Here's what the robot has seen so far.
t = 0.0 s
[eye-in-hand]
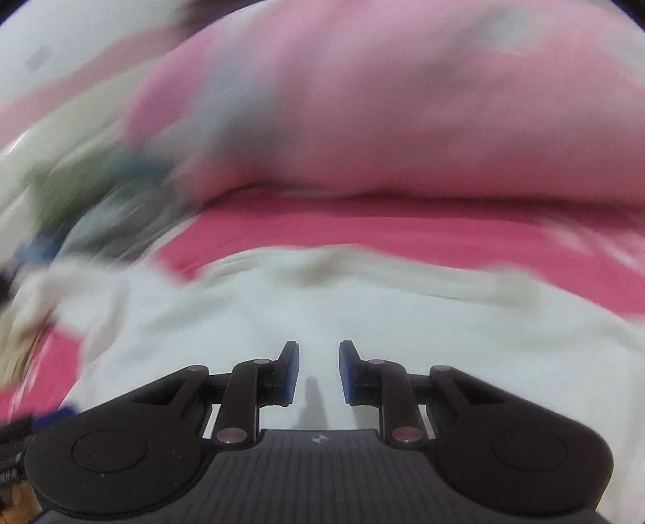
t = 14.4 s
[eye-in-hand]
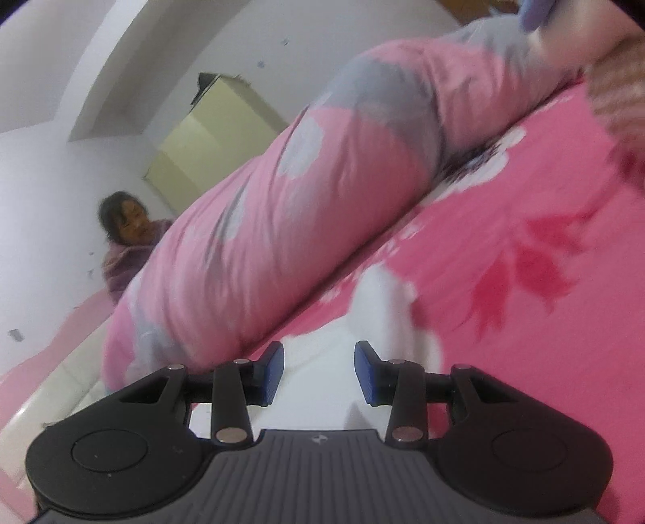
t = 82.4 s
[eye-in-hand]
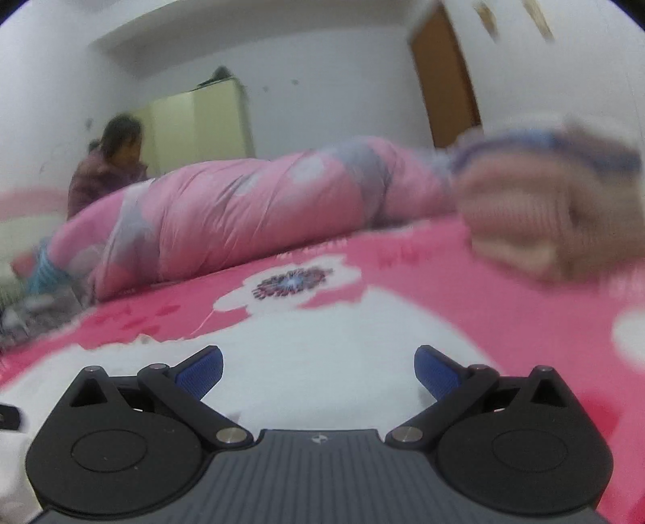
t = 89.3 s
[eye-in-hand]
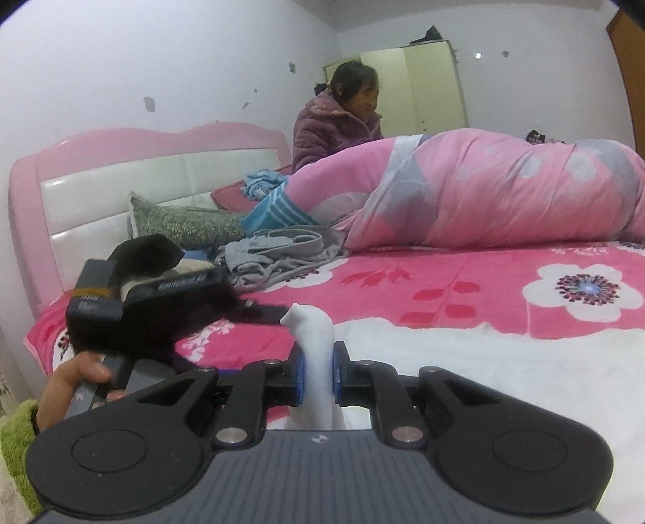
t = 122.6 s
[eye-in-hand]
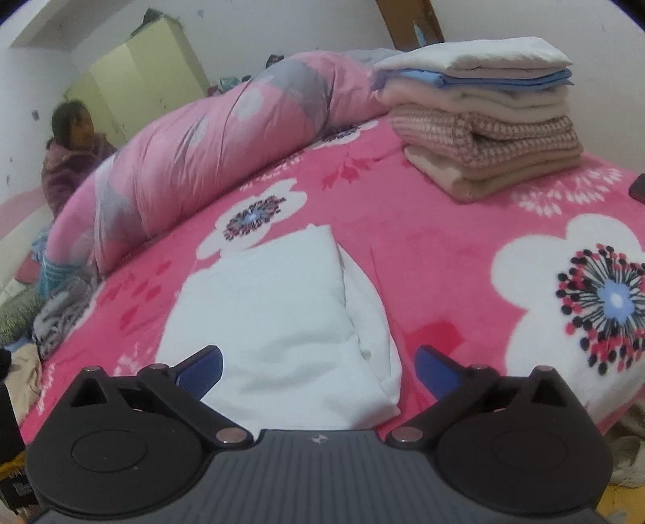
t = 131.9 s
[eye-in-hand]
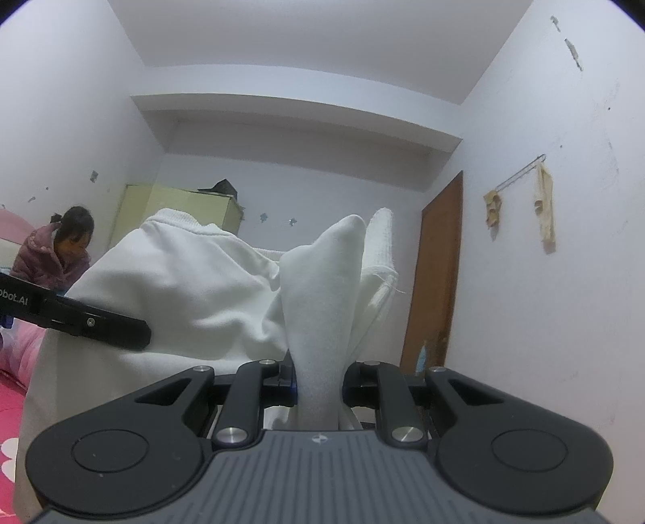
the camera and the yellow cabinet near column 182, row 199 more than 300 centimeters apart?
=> no
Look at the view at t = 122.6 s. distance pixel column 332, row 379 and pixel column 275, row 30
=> Straight line: 263.1 centimeters.
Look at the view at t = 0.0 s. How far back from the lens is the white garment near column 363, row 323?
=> I'd say 20.0 centimeters.
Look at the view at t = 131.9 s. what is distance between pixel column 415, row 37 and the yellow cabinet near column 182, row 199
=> 201.5 centimeters
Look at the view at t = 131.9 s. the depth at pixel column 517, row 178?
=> The depth is 126.3 centimeters.
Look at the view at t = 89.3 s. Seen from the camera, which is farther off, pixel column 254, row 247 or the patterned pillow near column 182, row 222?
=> It would be the patterned pillow near column 182, row 222.
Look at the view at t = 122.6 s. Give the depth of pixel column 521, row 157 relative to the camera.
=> The depth is 30.0 centimeters.
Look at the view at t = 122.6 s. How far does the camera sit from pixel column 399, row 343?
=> Estimated at 23.4 centimeters.
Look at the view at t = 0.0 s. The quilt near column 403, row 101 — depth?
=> About 19.8 centimeters from the camera.
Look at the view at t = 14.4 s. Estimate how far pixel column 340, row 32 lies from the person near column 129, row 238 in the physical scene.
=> Approximately 196.5 centimeters.
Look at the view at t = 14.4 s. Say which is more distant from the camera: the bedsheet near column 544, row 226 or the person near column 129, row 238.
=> the person
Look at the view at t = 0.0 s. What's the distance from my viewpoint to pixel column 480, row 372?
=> The depth is 15.8 centimeters.
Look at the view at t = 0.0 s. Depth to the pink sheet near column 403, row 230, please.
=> 26.5 centimeters from the camera.
